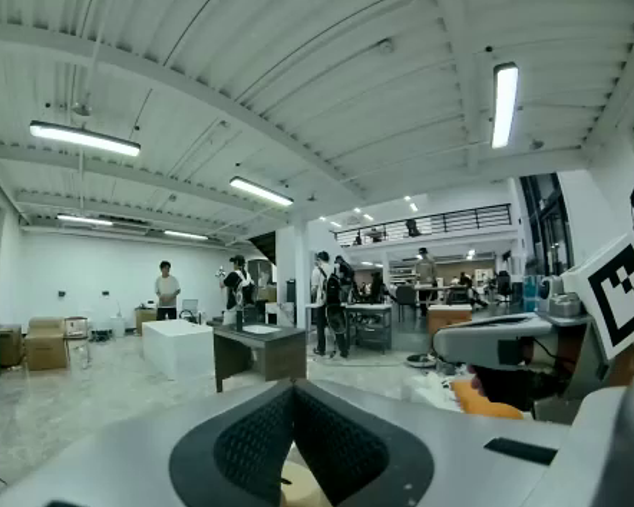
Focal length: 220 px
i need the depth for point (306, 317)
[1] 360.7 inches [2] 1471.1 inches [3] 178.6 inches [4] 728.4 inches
[3] 178.6 inches
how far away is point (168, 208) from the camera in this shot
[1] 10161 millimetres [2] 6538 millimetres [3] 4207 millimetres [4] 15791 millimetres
[3] 4207 millimetres
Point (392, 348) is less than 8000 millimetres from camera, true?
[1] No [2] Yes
[2] Yes
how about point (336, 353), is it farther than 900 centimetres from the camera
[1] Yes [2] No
[2] No
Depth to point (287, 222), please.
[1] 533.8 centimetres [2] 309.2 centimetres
[1] 533.8 centimetres
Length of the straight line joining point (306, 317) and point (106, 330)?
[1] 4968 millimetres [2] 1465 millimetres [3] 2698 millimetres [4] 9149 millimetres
[1] 4968 millimetres
